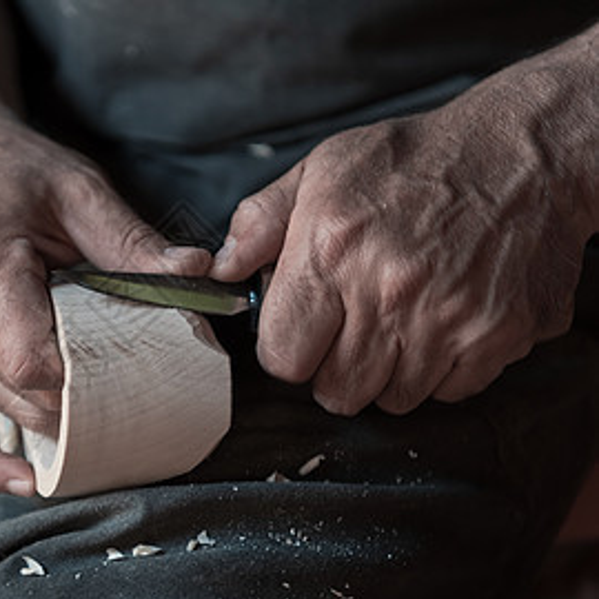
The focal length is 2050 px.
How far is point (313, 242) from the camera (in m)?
0.748
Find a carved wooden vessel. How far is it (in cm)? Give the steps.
Location: (127, 396)
Edge pixels: (45, 495), (196, 316)
Span in the image = √((196 − 45)² + (495 − 316)²) = 234 px
Real span ≈ 8.4 cm
Depth = focal length × real span ÷ span in the image = 2050 × 8.4 ÷ 234 = 73.6 cm
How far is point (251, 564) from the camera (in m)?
0.727
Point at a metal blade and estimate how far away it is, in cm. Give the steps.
Location: (165, 289)
Edge pixels: (52, 273), (251, 302)
Span in the image = √((251 − 52)² + (302 − 273)²) = 201 px
Real span ≈ 7.4 cm
Depth = focal length × real span ÷ span in the image = 2050 × 7.4 ÷ 201 = 75.5 cm
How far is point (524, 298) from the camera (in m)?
0.768
